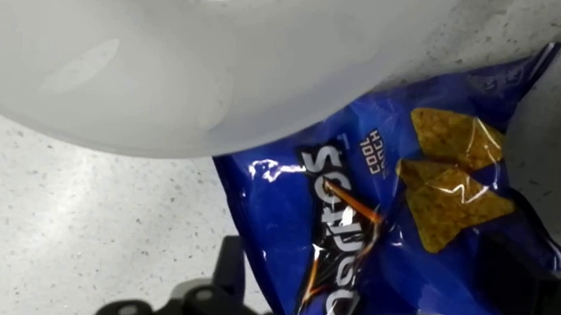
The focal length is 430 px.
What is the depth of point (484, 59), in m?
0.191
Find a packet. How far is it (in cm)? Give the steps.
Location: (368, 198)
Edge pixels: (383, 90), (444, 314)
Apparent span = √((444 - 383)² + (314 - 90)²) = 232 px
Real span ≈ 10.4 cm
Distance = focal length × real span / apparent span = 430 × 10.4 / 232 = 19.3 cm
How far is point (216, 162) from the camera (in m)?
0.199
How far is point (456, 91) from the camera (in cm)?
16.9
